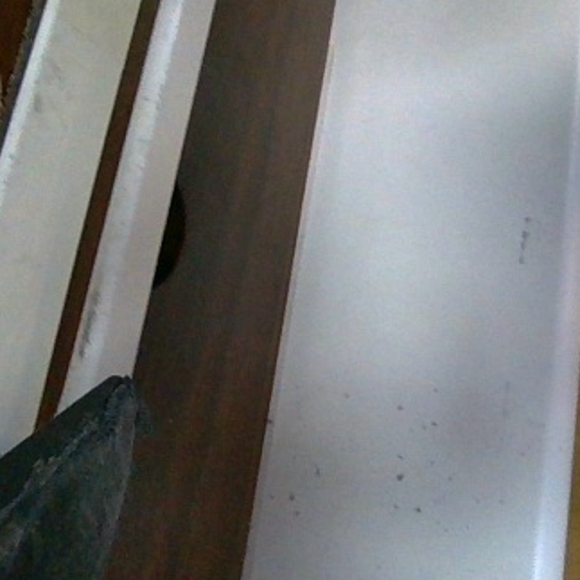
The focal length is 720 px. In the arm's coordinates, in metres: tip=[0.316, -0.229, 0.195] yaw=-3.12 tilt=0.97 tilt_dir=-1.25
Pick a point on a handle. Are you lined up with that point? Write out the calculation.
Handle: pixel (52, 193)
Spot straight below the gripper: (573, 508)
Error right in the image ≈ -0.097 m
Error up in the image ≈ 0.060 m
Image right, in the arm's axes = (cos(yaw), sin(yaw)) = (cos(-3.12), sin(-3.12)) = (-1.000, -0.022)
Image up, in the arm's axes = (-sin(yaw), cos(yaw)) = (0.022, -1.000)
Move = error right × image right + error up × image up = -0.097 × (-1.000, -0.022) + 0.060 × (0.022, -1.000) = (0.098, -0.058) m
Target = tip + move = (0.316, -0.229) + (0.098, -0.058) = (0.414, -0.287) m
Length of the move = √(0.098² + (-0.058)²) = 0.114 m
Lined up (within 0.02 m)? 0.114 ≥ 0.02, so no
